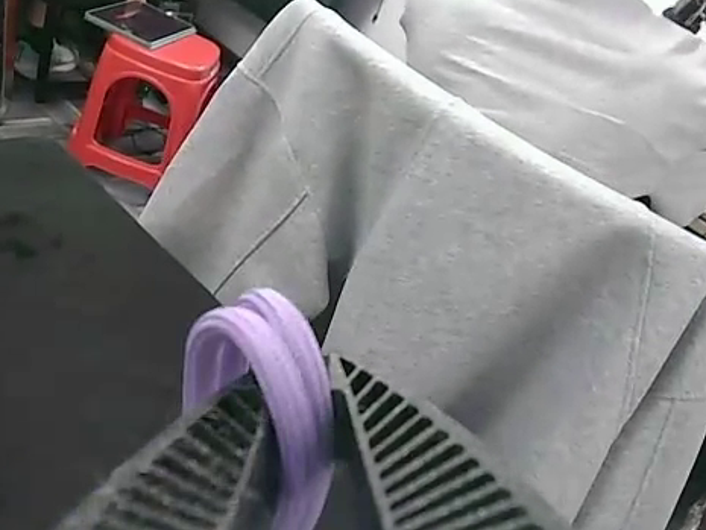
Question: Please report the distance between the lens and the grey jacket at (x=491, y=268). Report lengths in centimeters.
Answer: 57.2cm.

Question: Can you tell how far the spot at pixel (x=359, y=316) is from the camera in centimeters?
Answer: 64.4cm.

Question: If I'm looking through this camera, how far away is the spot at pixel (x=58, y=246) in centimeters?
Answer: 56.9cm.

Question: What's the distance from my viewpoint to the spot at pixel (x=97, y=231) in centimeters?
Answer: 60.0cm.

Question: What's the range from the camera to the spot at pixel (x=544, y=178) in centimeters?
Answer: 54.3cm.

Question: How much farther from the camera is the spot at pixel (x=267, y=82) than the spot at pixel (x=670, y=348) in centimeters?
Answer: 12.1cm.

